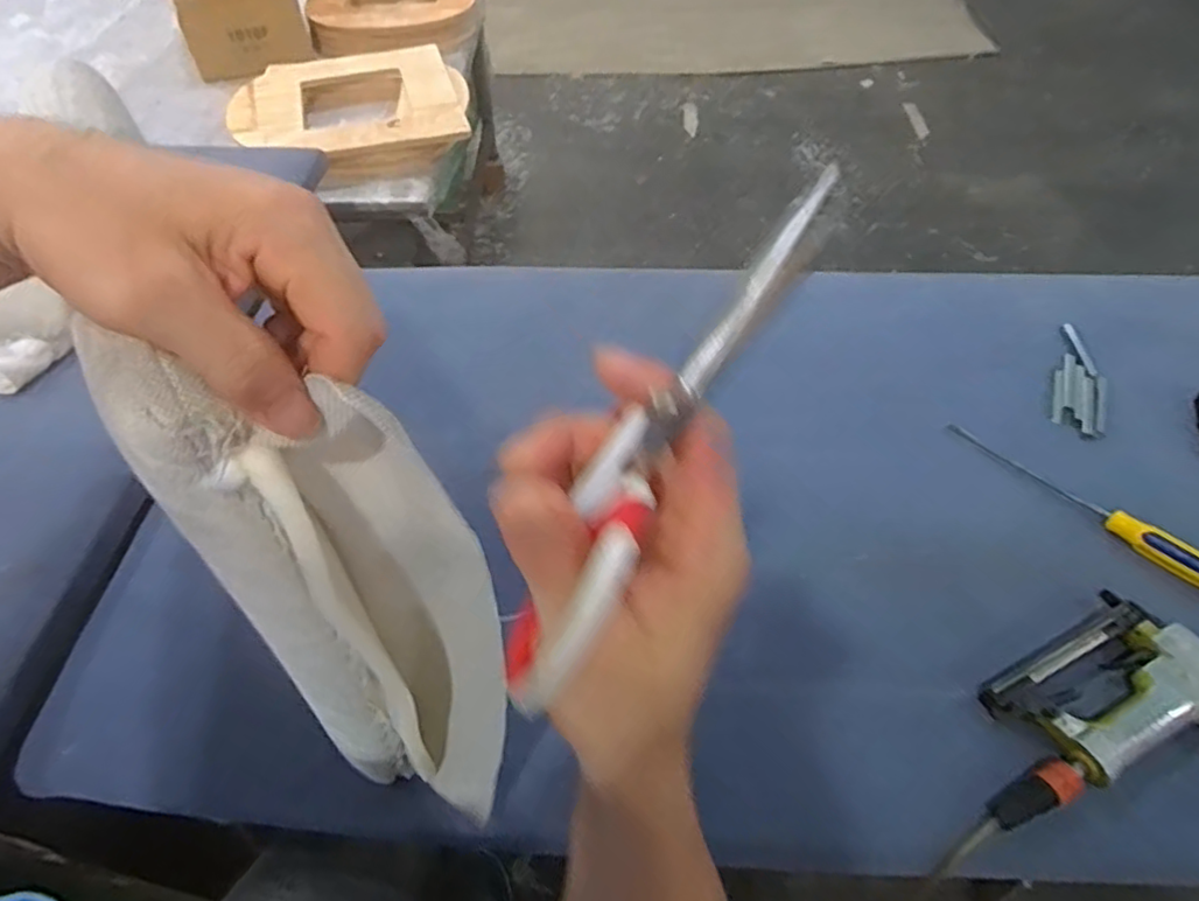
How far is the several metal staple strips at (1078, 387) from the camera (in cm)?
84.2
